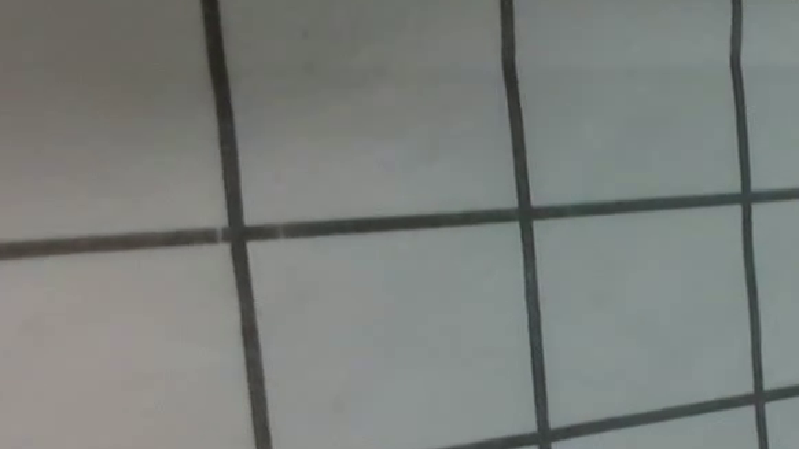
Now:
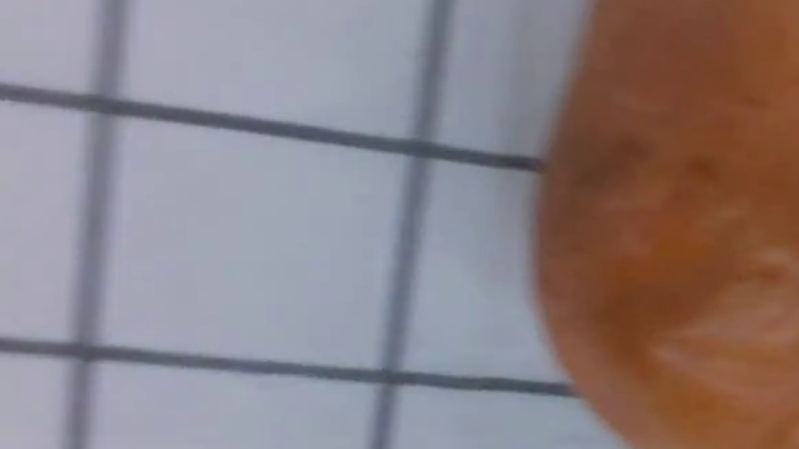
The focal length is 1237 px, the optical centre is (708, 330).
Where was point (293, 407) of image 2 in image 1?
out of view
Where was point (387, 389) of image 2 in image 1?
out of view
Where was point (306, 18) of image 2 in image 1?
out of view
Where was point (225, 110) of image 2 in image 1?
out of view
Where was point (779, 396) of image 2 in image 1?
out of view
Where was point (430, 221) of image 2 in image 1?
out of view
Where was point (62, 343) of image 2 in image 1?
out of view
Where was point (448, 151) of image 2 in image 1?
out of view
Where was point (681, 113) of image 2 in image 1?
out of view
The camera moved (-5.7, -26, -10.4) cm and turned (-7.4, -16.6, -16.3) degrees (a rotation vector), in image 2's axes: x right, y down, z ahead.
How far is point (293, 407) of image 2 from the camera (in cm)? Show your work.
Same point in image 1: out of view, so can't triangulate
Depth by eye ≈ 20.9 cm
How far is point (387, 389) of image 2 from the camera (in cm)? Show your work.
Same point in image 1: out of view, so can't triangulate
Depth by eye ≈ 21.2 cm
